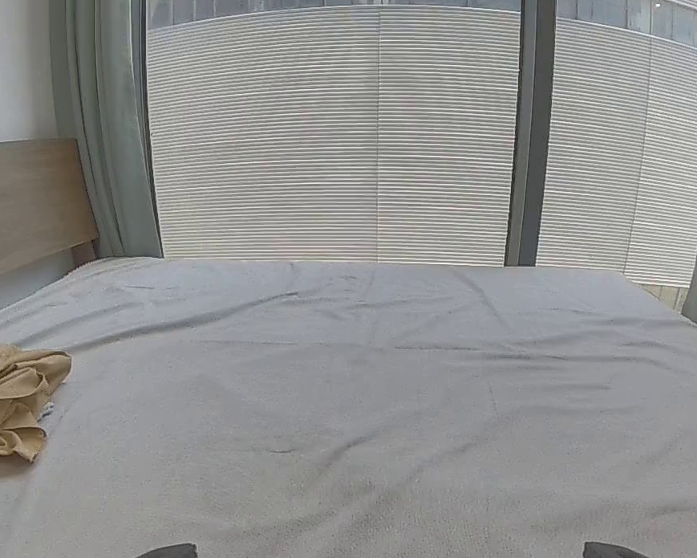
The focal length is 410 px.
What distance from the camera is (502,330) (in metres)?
0.82

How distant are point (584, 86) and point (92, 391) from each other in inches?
62.72

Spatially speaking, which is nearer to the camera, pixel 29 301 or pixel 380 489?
pixel 380 489

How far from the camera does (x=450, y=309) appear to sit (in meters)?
0.94

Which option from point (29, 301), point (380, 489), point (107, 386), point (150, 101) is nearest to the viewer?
point (380, 489)

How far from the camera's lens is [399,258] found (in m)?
1.52

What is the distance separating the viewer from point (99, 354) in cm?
75.9

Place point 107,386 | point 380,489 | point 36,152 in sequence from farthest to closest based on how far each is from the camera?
1. point 36,152
2. point 107,386
3. point 380,489

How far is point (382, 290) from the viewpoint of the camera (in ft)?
3.56

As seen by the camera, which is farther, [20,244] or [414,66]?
[414,66]

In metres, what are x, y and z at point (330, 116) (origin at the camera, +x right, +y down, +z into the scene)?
(-0.067, -0.570, 1.441)

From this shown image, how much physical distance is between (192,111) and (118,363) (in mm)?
1099

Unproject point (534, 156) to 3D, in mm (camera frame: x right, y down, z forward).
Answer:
(601, -414, 1279)

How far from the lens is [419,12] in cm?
132.1

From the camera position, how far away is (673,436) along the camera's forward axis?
454 millimetres

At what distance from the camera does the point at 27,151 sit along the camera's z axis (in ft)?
3.90

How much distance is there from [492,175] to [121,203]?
4.417 ft

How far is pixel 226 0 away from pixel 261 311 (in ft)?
3.92

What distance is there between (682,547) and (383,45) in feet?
5.05

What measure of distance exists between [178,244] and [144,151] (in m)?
0.37

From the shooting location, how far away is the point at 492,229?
4.839 feet

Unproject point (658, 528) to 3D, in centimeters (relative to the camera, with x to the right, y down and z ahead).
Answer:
(32.1, 25.0, 31.0)
